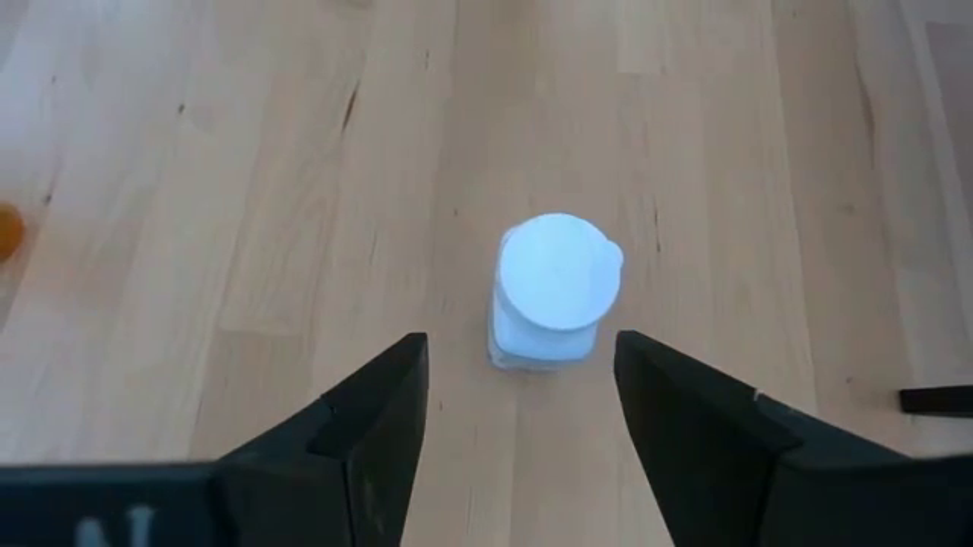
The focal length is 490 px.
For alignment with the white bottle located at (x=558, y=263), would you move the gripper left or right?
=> right
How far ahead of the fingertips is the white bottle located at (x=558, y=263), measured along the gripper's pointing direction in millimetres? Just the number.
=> 51
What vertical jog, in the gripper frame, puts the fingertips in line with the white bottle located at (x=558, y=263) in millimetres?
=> 4 up
